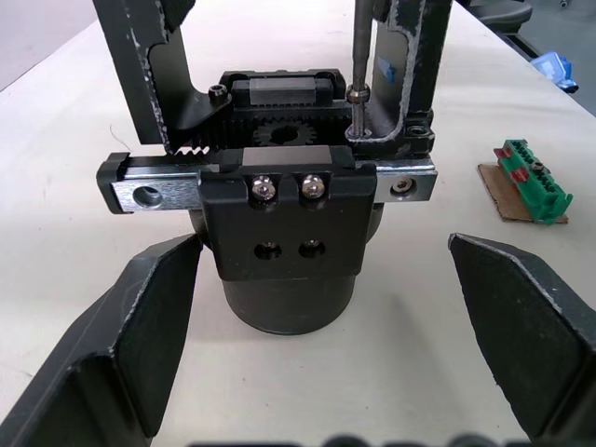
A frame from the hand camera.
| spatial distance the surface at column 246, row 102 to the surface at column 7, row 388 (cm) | 10.7 |
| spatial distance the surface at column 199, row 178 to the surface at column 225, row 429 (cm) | 6.9 |
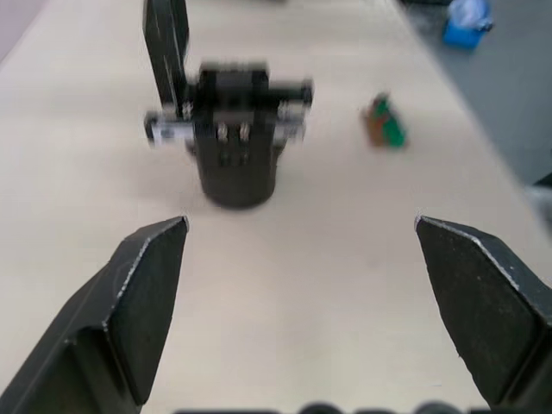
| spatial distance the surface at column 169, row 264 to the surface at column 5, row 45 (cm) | 35.3 |
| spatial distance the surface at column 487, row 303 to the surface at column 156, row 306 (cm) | 7.2 |
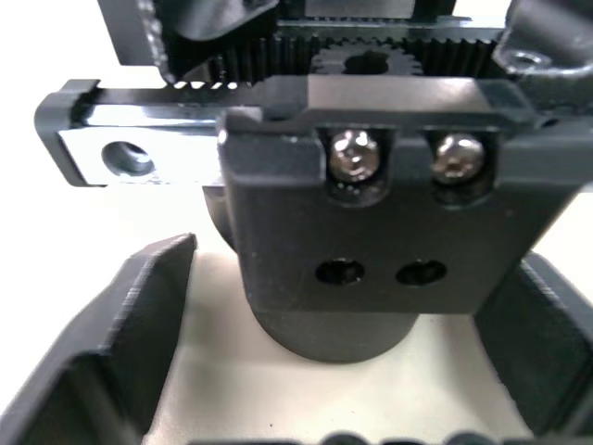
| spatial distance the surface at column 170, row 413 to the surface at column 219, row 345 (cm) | 1.7 |
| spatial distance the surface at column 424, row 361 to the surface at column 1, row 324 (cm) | 10.4 |
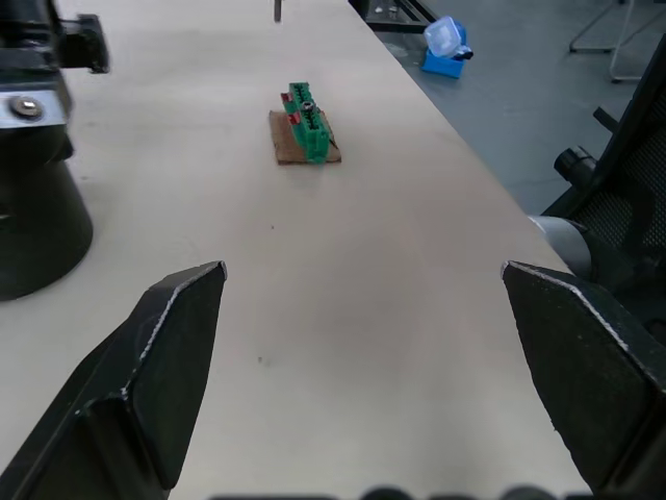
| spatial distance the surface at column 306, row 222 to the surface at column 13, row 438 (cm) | 10.3 |
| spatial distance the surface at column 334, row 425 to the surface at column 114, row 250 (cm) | 9.2 |
